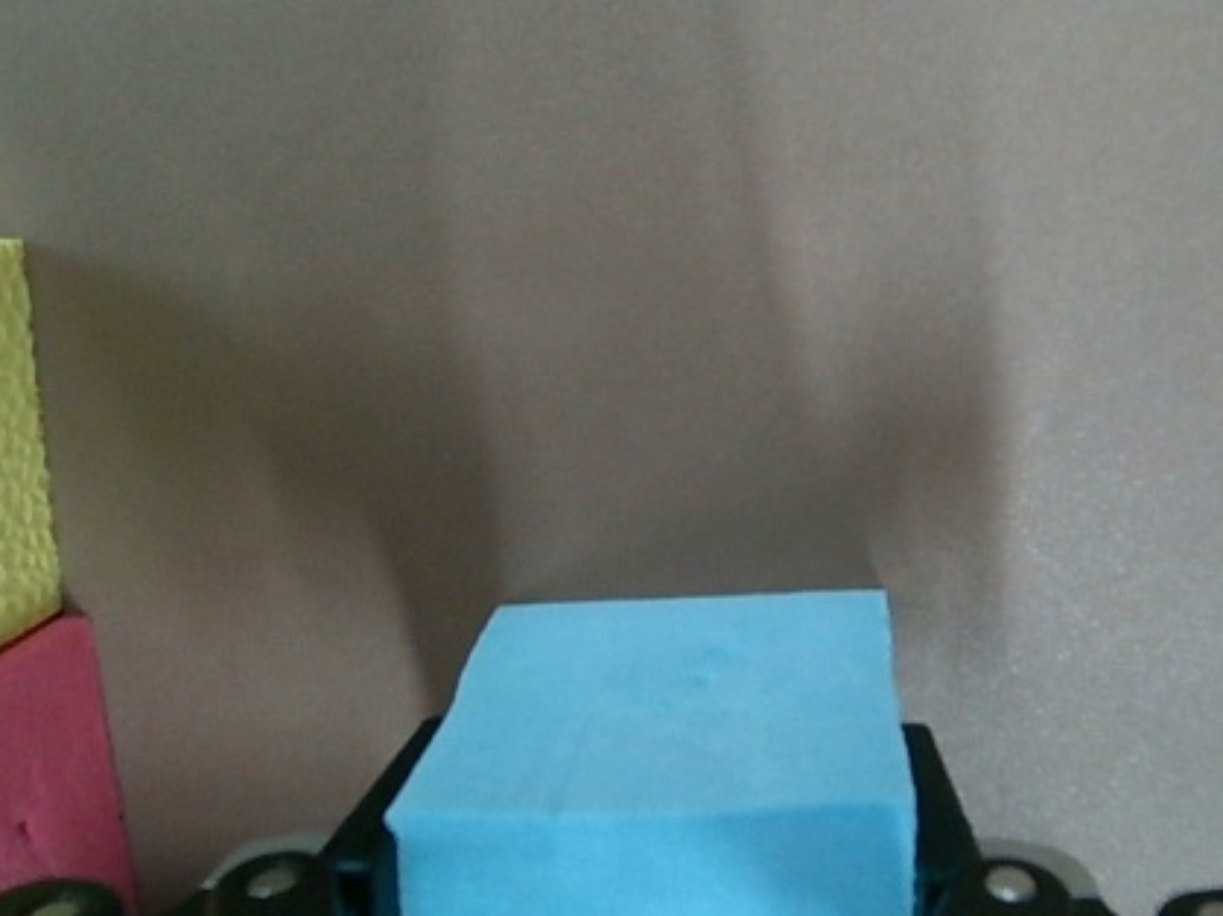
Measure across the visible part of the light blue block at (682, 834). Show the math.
Actual size ≈ 5.6 cm
Edge pixels: (395, 834), (915, 834)
Size in pixels = 915 - 395 = 520 px
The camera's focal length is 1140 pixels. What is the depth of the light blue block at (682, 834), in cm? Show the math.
Distance from the camera = focal length × actual size / size in pixels = 1140 × 5.6 / 520 = 12.3 cm
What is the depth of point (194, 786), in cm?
18.7
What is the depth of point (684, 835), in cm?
12.0
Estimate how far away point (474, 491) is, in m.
0.17
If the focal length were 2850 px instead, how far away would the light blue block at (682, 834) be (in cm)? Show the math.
Distance from the camera = focal length × actual size / size in pixels = 2850 × 5.6 / 520 = 30.7 cm
